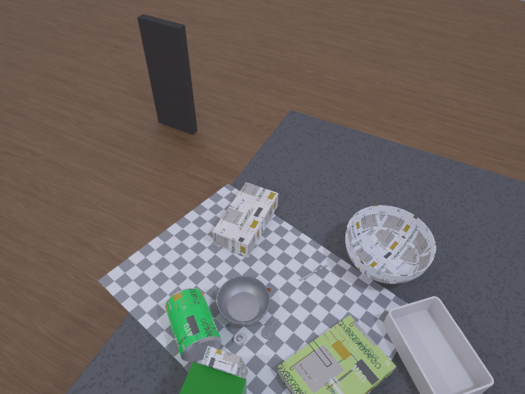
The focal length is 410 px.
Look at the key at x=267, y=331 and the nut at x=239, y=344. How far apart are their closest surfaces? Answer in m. 0.03
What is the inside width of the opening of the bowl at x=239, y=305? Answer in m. 0.10
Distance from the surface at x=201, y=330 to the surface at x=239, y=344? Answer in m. 0.09
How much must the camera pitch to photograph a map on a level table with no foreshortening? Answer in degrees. 43
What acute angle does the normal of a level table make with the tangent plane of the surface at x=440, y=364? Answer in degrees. 90
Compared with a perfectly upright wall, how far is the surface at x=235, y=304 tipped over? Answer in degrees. 90
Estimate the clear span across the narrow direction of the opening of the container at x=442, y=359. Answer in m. 0.10
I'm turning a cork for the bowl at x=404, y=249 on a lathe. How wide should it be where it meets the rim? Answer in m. 0.17
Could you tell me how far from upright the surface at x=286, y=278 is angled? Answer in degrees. 90
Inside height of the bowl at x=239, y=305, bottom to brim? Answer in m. 0.03
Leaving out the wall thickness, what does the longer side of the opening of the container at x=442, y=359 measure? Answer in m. 0.16
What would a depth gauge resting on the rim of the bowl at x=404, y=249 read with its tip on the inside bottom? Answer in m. 0.08
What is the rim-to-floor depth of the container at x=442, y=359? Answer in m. 0.04
